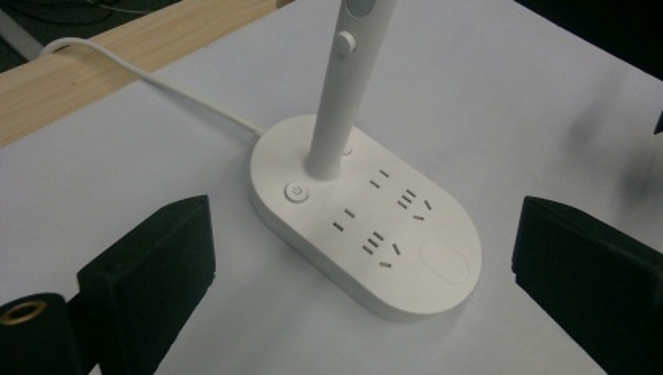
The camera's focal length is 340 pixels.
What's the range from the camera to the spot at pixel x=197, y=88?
approx. 11.8 inches
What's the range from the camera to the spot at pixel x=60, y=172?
approx. 9.5 inches
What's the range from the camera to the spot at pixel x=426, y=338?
approx. 8.9 inches
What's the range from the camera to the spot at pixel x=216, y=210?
approx. 9.7 inches
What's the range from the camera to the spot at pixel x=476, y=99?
approx. 14.0 inches
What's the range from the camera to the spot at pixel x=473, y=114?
approx. 13.5 inches
